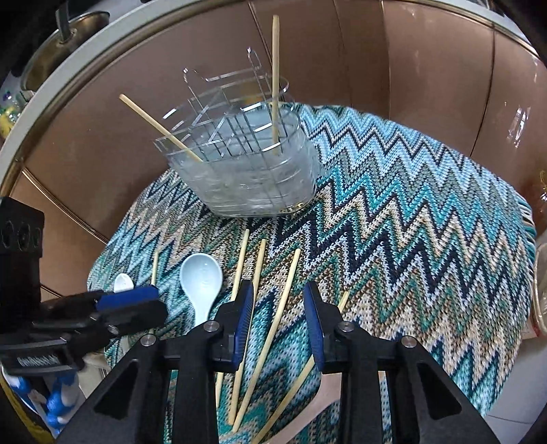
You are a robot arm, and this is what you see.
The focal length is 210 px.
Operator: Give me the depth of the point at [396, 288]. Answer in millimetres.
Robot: 161 millimetres
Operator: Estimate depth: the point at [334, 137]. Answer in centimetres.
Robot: 27.6 centimetres
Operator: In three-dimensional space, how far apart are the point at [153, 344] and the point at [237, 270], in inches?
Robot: 5.7 inches
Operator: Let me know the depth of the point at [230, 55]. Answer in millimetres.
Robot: 307 millimetres
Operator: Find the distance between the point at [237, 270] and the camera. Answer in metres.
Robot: 0.205 metres
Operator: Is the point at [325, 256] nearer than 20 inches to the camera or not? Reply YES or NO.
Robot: YES
